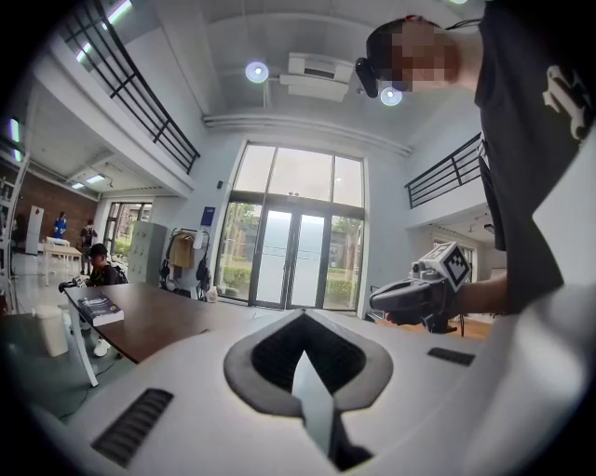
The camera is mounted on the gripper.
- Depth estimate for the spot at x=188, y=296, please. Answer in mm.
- 2465 millimetres.
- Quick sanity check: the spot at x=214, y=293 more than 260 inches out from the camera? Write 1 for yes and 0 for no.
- 0
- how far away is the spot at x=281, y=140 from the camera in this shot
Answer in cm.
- 348.1 centimetres.
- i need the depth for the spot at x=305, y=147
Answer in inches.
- 142.9 inches.
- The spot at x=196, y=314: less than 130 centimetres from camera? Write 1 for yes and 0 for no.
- 1
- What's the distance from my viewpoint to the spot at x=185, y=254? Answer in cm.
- 252.5 centimetres.
